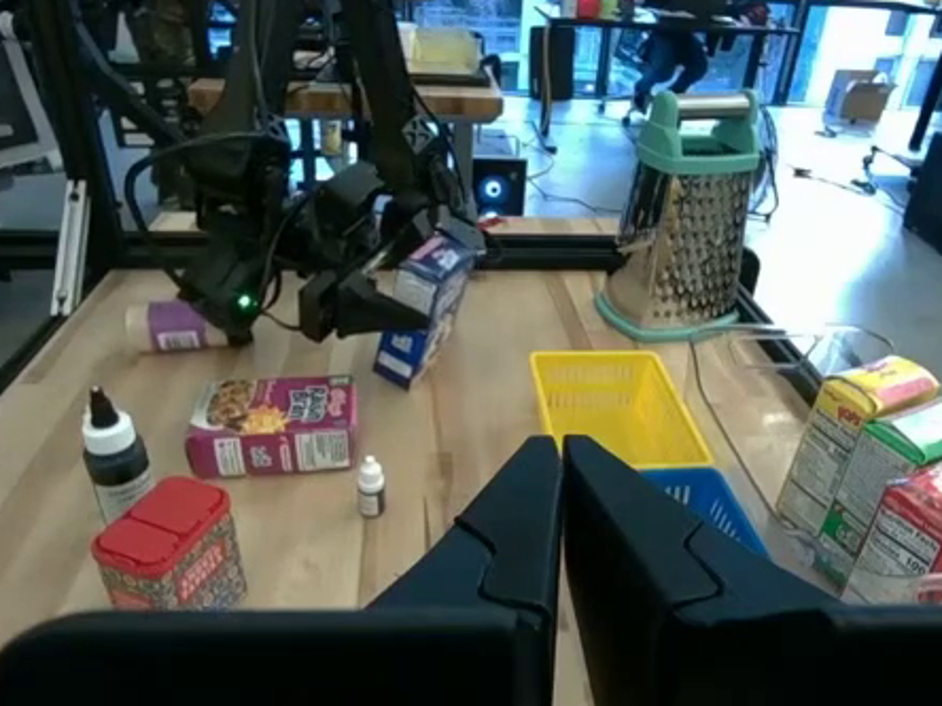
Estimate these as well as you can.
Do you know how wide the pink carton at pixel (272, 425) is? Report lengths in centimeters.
around 7.6 centimeters
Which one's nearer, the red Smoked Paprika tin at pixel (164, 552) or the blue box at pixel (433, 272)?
the red Smoked Paprika tin
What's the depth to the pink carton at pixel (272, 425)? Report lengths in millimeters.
around 512 millimeters
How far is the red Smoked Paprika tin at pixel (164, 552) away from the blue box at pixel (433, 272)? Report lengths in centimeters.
around 30.4 centimeters
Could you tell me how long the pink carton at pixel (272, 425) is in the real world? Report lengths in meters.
around 0.122 meters
